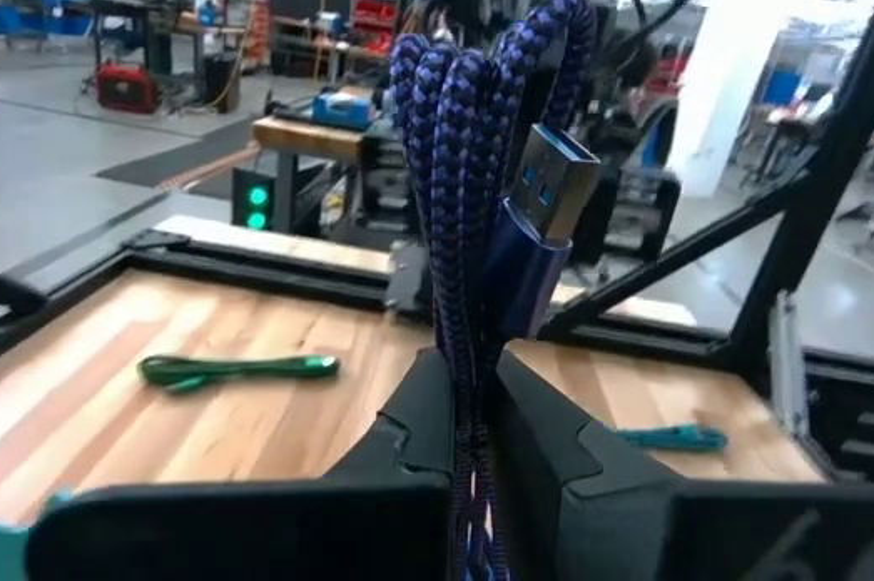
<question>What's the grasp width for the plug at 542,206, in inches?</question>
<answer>0.5 inches</answer>
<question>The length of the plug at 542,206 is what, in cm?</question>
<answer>3.4 centimetres</answer>
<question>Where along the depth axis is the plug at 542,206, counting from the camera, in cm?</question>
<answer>8.7 centimetres</answer>
